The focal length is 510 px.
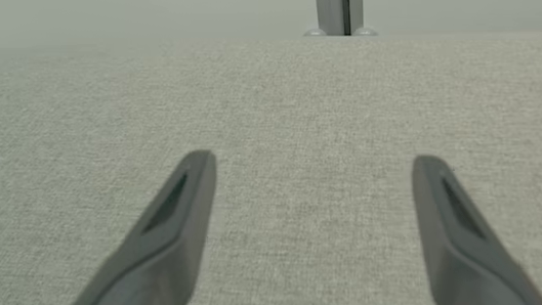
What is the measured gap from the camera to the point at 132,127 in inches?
12.00

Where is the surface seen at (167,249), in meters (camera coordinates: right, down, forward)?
(-0.017, 0.016, 0.084)

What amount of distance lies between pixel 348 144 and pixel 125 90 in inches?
6.64

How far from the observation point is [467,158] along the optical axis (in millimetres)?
239

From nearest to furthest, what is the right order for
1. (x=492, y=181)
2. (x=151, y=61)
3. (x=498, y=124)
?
(x=492, y=181)
(x=498, y=124)
(x=151, y=61)

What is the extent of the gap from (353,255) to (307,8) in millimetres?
535

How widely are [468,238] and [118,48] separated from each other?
406mm

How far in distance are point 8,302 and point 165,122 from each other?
5.07 inches

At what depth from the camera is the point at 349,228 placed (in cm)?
21.2

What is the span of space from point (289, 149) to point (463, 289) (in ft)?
0.616

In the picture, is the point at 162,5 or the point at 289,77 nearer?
the point at 289,77

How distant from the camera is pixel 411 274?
0.620ft

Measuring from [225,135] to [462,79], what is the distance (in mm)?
151

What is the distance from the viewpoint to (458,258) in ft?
0.256

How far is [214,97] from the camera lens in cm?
32.3

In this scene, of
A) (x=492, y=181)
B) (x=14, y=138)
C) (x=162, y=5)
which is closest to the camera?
(x=492, y=181)

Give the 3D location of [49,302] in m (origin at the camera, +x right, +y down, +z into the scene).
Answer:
(-0.086, 0.059, 0.207)

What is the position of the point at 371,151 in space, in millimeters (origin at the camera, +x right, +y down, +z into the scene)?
(51, 0, 252)

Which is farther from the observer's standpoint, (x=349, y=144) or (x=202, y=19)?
(x=202, y=19)

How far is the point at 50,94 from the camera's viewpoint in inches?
14.14

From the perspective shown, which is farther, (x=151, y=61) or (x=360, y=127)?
(x=151, y=61)

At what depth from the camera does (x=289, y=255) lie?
0.675ft

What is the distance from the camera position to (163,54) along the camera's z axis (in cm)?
40.8
